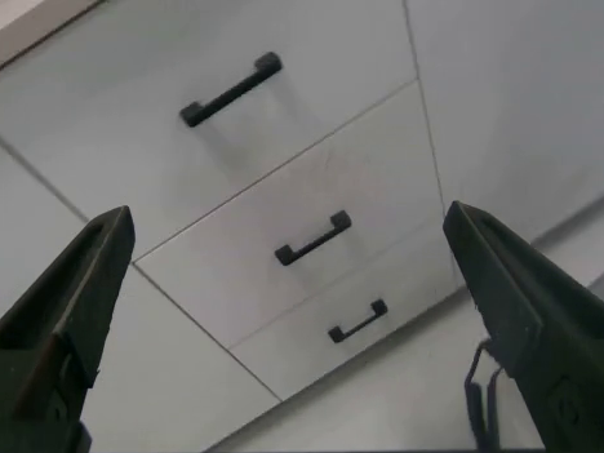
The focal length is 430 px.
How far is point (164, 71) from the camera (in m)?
0.35
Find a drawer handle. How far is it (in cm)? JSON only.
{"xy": [194, 114], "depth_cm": 36.4}
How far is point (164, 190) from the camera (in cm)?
41.7
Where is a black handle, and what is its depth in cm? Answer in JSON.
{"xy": [337, 336], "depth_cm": 66.0}
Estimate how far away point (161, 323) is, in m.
0.52
